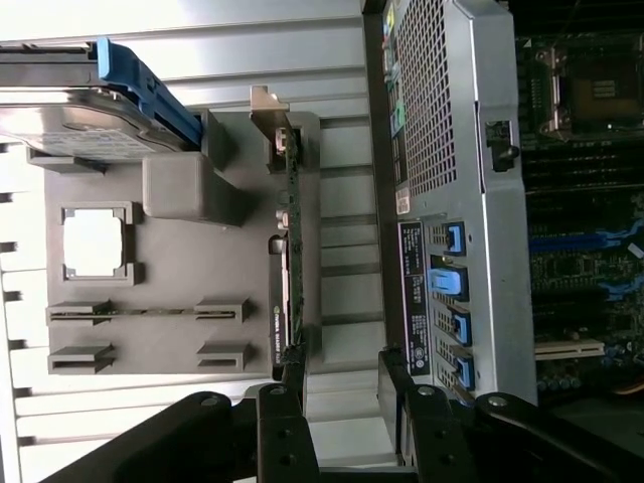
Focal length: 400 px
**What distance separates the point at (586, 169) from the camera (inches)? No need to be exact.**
12 inches.

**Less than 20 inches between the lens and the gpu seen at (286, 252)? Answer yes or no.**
Yes.

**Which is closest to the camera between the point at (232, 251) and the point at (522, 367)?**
The point at (522, 367).

